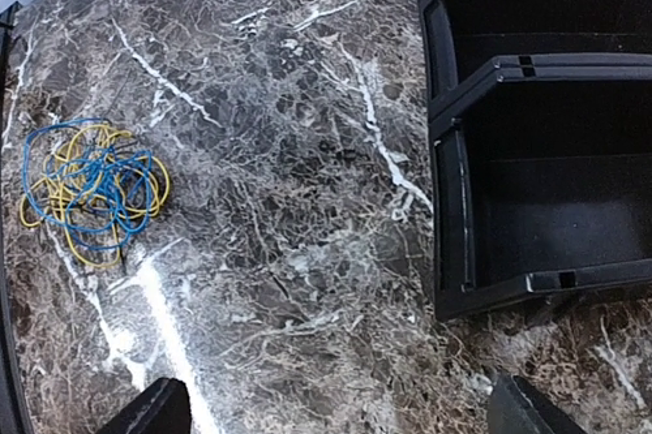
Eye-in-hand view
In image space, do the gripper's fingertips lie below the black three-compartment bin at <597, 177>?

Yes.

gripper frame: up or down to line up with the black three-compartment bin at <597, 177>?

Down.

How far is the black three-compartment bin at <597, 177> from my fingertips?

24.2 cm.

